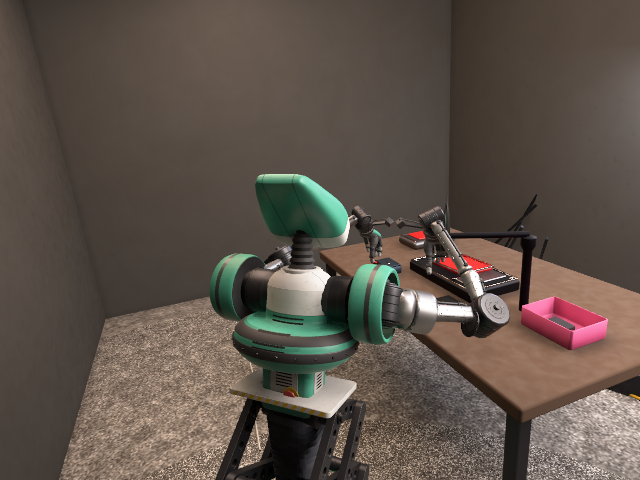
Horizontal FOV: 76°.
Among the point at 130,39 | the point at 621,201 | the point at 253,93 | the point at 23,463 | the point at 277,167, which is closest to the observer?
the point at 23,463

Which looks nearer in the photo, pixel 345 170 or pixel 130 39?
pixel 130 39

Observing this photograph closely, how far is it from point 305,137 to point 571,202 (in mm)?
2212

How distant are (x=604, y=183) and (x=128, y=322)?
3.744 m

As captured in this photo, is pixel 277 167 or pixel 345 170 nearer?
pixel 277 167

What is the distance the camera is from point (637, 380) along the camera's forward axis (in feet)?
6.770

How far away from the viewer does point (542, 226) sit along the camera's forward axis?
10.935ft

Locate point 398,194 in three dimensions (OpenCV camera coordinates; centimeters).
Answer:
(80.7, -46.7, 418.0)

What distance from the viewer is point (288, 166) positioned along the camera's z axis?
3699 millimetres

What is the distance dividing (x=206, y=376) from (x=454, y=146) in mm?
3208

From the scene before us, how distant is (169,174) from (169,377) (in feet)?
5.377

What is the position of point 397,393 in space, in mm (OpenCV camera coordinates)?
(432, 857, 2270)

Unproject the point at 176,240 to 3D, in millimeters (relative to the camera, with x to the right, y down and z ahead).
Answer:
(-1240, 4, 3515)

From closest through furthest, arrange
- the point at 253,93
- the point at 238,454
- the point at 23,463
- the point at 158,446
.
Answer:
the point at 238,454
the point at 23,463
the point at 158,446
the point at 253,93

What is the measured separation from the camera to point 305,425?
102.0cm

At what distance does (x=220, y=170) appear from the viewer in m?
3.497

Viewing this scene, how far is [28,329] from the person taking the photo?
1865mm

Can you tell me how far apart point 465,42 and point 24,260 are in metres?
3.837

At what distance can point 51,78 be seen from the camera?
2.923 metres

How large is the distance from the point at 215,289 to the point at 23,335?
128.7 cm

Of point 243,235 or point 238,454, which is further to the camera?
point 243,235

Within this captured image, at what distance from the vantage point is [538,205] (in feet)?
10.936

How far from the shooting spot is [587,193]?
9.580 feet
